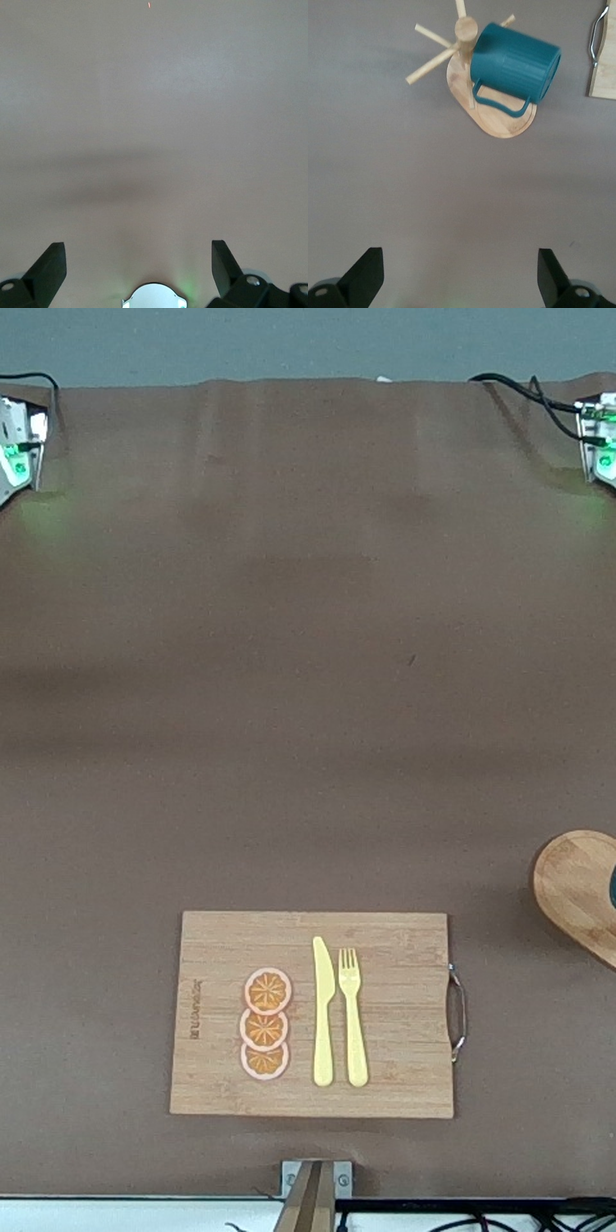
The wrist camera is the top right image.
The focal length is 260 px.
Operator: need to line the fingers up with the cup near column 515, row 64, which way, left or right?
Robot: right
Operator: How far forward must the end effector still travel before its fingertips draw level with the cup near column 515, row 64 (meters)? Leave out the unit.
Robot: 0.165
